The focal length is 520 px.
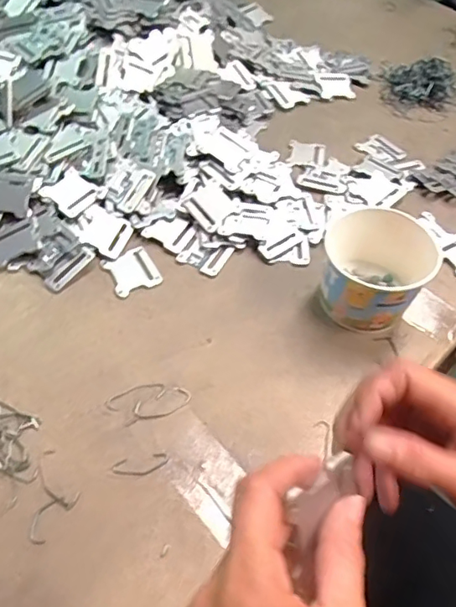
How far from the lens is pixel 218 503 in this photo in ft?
1.213

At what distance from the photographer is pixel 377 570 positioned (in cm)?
39.4

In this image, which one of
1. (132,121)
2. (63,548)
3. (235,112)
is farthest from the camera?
(235,112)

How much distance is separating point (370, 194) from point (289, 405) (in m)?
0.270

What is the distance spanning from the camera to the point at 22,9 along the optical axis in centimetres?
69.0

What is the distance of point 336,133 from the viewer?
2.126 ft

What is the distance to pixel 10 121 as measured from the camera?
55.1 cm

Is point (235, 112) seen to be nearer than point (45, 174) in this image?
No

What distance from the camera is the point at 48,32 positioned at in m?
0.620

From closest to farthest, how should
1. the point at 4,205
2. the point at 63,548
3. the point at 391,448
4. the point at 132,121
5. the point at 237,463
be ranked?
the point at 391,448 → the point at 63,548 → the point at 237,463 → the point at 4,205 → the point at 132,121

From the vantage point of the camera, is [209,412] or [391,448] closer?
[391,448]

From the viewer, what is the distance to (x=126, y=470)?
1.263 ft

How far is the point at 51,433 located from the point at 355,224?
31.3 centimetres

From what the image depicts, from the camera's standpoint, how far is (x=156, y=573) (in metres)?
0.347

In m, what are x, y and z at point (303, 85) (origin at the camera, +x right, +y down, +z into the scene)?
(0.101, -0.289, 0.682)

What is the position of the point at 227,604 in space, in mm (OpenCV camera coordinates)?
(0, 100, 177)

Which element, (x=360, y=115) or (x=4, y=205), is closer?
(x=4, y=205)

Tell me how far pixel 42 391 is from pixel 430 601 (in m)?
0.333

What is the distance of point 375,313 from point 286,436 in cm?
12.7

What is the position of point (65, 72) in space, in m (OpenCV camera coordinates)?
(-0.185, -0.263, 0.591)

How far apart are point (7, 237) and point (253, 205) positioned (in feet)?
0.795

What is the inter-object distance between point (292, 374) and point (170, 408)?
0.106 m

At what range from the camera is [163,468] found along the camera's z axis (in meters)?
0.387
